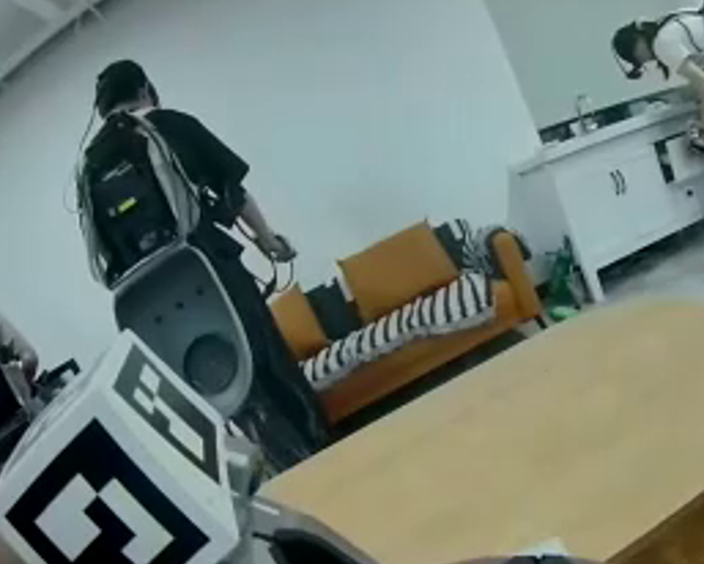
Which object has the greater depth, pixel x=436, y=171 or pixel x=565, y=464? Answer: That's pixel x=436, y=171.
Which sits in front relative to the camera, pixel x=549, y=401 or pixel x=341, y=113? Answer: Pixel x=549, y=401 is nearer the lens.
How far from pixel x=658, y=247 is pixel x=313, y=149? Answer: About 2.09 m, straight-line.
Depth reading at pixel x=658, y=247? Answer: Its depth is about 2.06 m.
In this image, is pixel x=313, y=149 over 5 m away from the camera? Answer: no
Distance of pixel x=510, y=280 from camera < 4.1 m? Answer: yes
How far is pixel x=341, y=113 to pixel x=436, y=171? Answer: Somewhere around 0.60 m.
